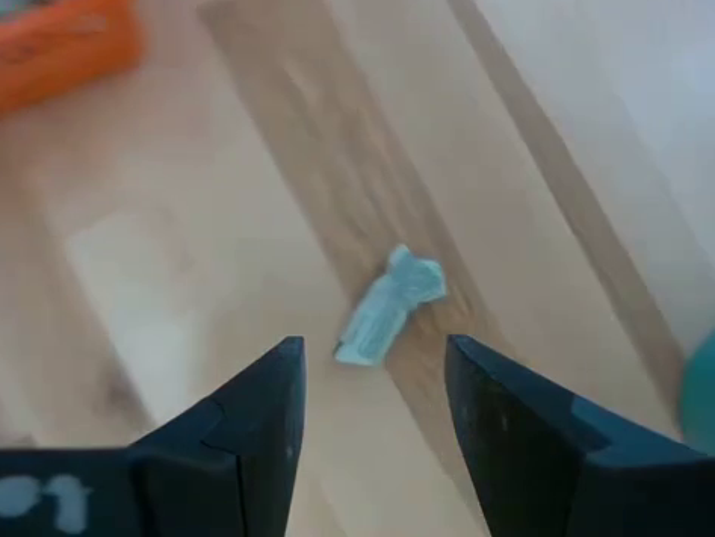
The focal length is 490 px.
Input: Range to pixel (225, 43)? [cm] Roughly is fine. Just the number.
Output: 19
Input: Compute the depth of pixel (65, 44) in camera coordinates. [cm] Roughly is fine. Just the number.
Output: 15
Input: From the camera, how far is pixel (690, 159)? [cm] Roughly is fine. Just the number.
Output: 20
